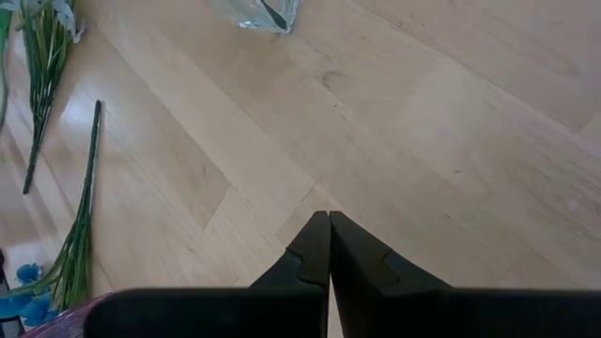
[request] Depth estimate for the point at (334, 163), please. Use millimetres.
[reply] 177 millimetres.
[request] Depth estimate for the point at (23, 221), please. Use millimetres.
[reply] 424 millimetres.
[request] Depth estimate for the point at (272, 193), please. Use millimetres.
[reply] 200 millimetres.
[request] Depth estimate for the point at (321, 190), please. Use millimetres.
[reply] 181 millimetres.
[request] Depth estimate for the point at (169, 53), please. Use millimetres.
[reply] 255 millimetres.
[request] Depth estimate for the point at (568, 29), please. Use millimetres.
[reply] 122 millimetres.
